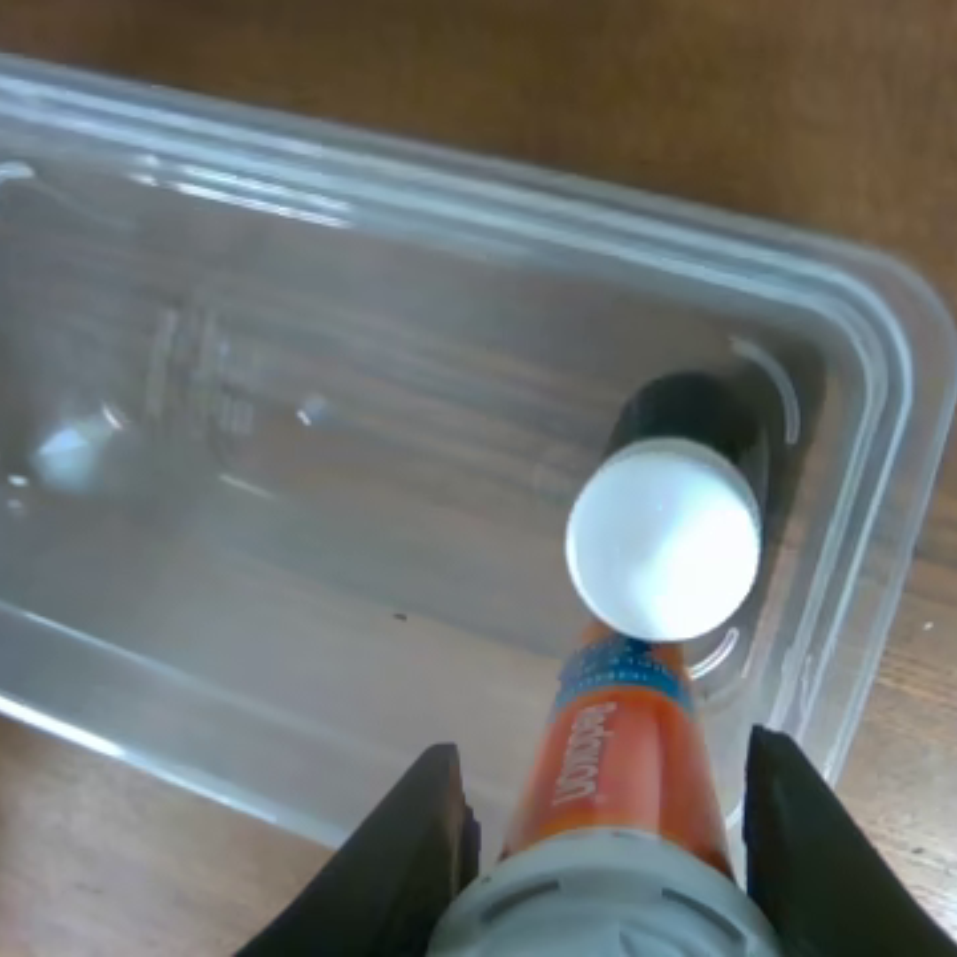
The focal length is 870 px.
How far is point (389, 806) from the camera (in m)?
0.076
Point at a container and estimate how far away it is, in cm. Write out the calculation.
Pixel: (190, 360)
Endpoints: (212, 795), (355, 135)
Apparent size = √((355 − 212)² + (795 − 135)²) = 675 px
Physical size ≈ 22.4 cm
Distance from the camera = focal length × physical size / apparent size = 870 × 22.4 / 675 = 28.9 cm
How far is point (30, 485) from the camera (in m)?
0.301
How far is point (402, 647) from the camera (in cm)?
27.3
